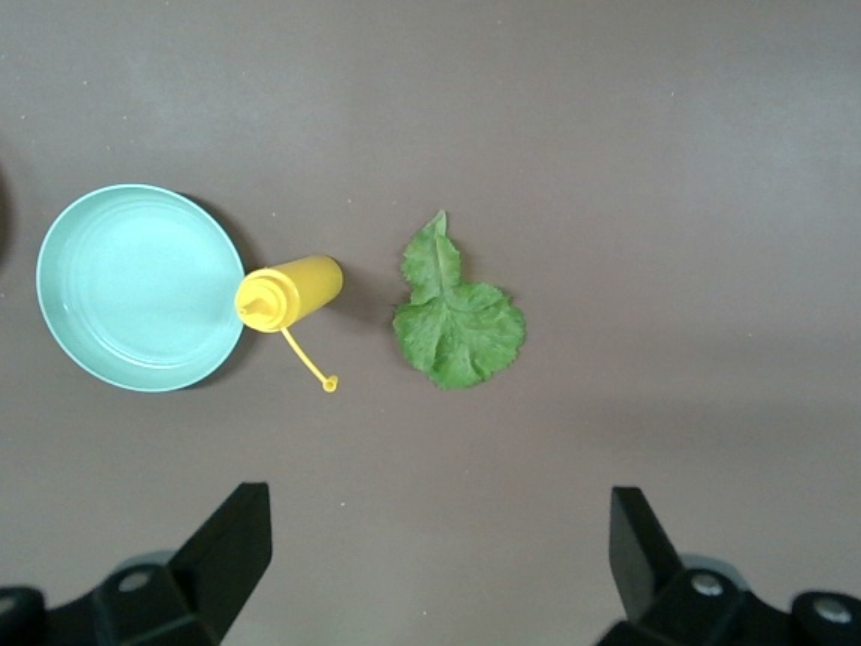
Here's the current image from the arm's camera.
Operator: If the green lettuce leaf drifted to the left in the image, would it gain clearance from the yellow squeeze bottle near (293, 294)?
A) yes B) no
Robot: B
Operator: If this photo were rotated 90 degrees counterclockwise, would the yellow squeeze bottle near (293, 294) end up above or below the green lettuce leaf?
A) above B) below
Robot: B
